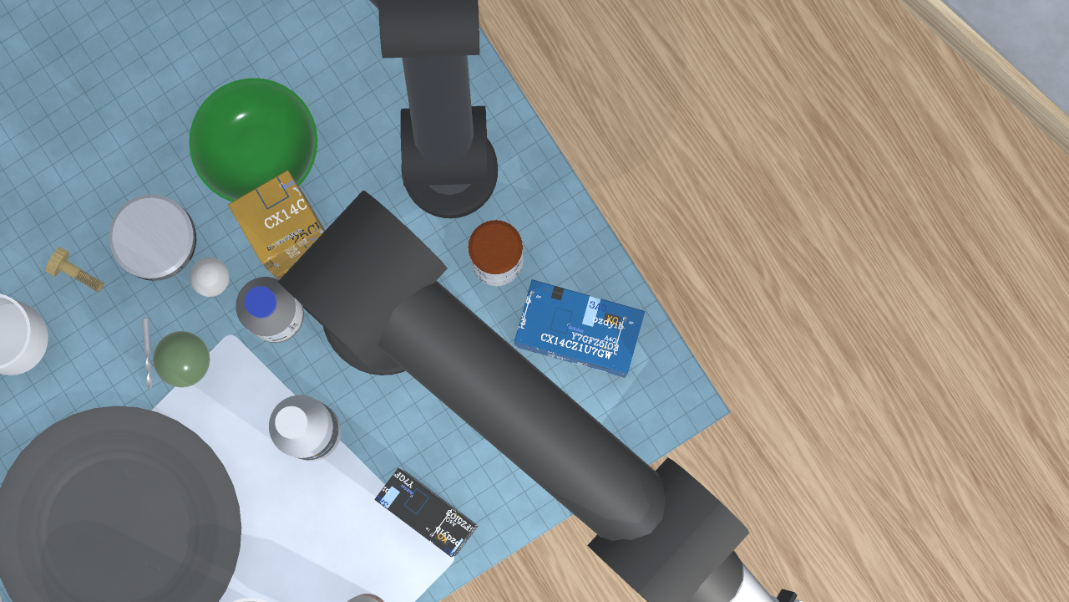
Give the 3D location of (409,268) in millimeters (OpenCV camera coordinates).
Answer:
(-99, -26, 2088)

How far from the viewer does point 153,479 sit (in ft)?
8.717

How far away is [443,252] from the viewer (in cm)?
268.3

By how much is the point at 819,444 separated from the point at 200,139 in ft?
3.370

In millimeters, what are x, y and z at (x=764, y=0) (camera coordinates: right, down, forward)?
(295, -386, 3380)

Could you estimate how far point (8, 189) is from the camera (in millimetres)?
2687

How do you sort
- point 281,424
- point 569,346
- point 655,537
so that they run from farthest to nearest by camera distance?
point 569,346 > point 281,424 > point 655,537

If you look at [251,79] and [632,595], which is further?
[632,595]

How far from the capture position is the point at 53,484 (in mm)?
2653

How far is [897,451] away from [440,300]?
4.392ft

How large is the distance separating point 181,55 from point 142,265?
0.737ft

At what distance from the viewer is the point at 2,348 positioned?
2669 mm

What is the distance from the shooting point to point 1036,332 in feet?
10.971

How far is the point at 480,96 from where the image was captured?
269.7 centimetres

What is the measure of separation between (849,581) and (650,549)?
118.8 cm

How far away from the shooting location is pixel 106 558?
2.650 m

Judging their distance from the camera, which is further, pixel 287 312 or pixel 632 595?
pixel 632 595
